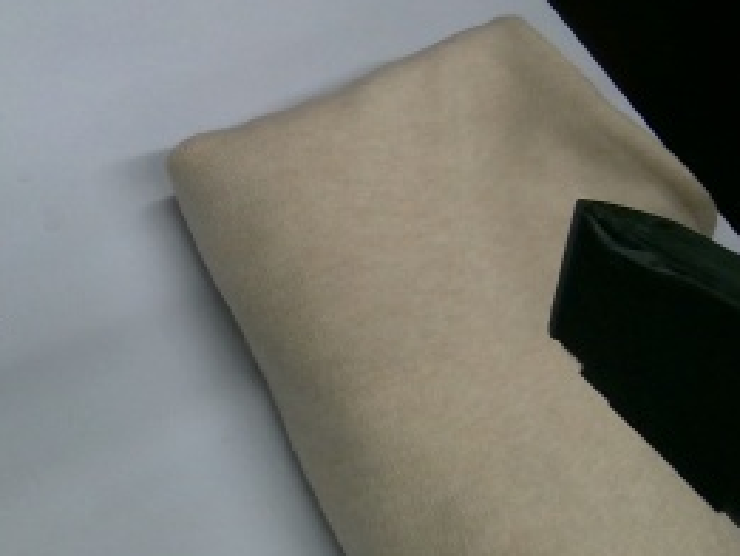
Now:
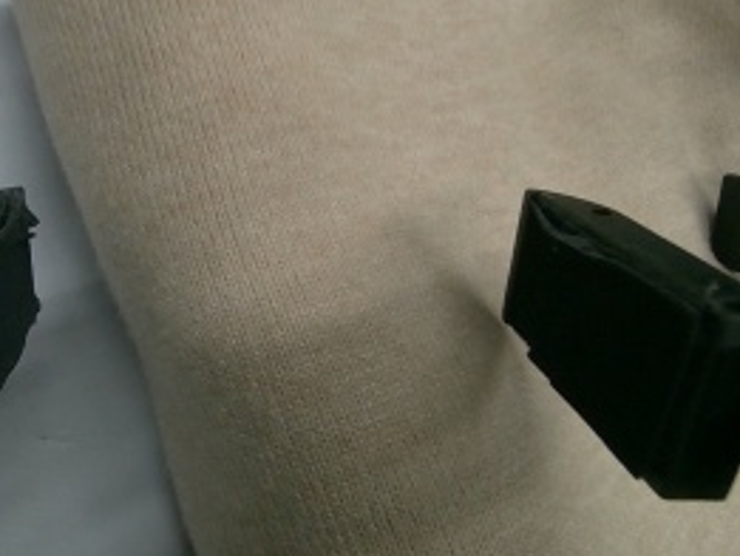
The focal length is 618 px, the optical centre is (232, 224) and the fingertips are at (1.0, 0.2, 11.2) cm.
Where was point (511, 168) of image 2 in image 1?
[467, 264]
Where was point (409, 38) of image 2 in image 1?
[398, 197]
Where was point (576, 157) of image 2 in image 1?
[512, 249]
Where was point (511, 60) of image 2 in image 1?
[466, 192]
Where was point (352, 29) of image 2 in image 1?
[365, 201]
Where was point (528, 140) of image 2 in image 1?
[479, 243]
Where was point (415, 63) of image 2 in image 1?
[403, 212]
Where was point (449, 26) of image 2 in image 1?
[422, 183]
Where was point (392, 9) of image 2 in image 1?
[387, 182]
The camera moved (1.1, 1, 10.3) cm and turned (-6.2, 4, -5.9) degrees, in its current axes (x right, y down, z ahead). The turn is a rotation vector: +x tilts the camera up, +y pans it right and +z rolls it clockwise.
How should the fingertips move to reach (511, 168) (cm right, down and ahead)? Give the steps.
In image 1: (467, 264)
Lens distortion: small
Corrected for the turn = (467, 264) rotated by (6.2, -4, 5.9) degrees = (416, 218)
Disparity in x = 416 - 511 = -95 px
Pixels from centre = 416 - 232 = 184 px
Depth = (focal length * move right - pixels from centre * move ahead) / disparity = (618 * 1.1 - 184 * 10.3) / (-95) = (679.8 - 1895.2) / (-95) = -1215.4 / (-95) = 12.8 cm
Right of the camera = (x - centre x) * depth / focal length = (511 - 232) * 12.8 / 618 = 5.8 cm
Down from the camera = (y - centre y) * depth / focal length = (168 - 224) * 12.8 / 618 = -1.2 cm
Offset = (right, down, depth) - fingertips = (5.8, -1.2, 12.8) - (1.0, 0.2, 11.2) = (4.8, -1.4, 1.6) cm
Would the fingertips close on that exact spot? no
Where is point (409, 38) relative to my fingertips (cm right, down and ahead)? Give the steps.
In image 1: (398, 197)
Lens distortion: small
Corrected for the turn = (398, 197) rotated by (6.2, -4, 5.9) degrees = (359, 145)
Disparity in y = 145 - 38 = 107 px
Pixels from centre = 145 - 224 = -79 px
Depth = (focal length * move down - pixels from centre * move ahead) / disparity = (618 * 1 - (-79) * 10.3) / 107 = (618 - (-813.7)) / 107 = 1431.7 / 107 = 13.4 cm
Right of the camera = (x - centre x) * depth / focal length = (409 - 232) * 13.4 / 618 = 3.8 cm
Down from the camera = (y - centre y) * depth / focal length = (38 - 224) * 13.4 / 618 = -4.0 cm
Offset = (right, down, depth) - fingertips = (3.8, -4.0, 13.4) - (1.0, 0.2, 11.2) = (2.8, -4.2, 2.2) cm
Would the fingertips close on that exact spot? no
